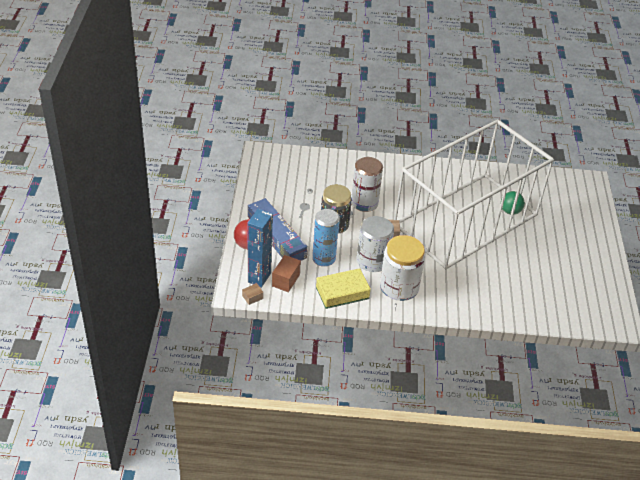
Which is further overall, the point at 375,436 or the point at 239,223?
the point at 239,223

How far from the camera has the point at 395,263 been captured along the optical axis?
1.977m

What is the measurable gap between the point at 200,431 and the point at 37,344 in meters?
1.220

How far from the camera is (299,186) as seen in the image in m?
2.295

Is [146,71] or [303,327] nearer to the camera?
[303,327]

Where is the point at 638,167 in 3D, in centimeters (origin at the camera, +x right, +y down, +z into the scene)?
(117.4, -26.7, 349.1)

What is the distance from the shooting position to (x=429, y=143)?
3.525m

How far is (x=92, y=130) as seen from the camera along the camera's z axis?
75.74 inches

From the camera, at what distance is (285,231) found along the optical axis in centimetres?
212.6

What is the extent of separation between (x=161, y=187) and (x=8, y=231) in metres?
0.527

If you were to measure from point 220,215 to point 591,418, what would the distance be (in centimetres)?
135.1

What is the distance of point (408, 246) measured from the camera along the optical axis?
199.3 centimetres

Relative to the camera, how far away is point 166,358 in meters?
2.756

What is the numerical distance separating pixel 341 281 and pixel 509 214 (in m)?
0.483

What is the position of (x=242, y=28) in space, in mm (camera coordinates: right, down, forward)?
(-328, -895, 4004)

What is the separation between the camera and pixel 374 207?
223.9cm

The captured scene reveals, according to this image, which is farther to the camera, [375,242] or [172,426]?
[172,426]
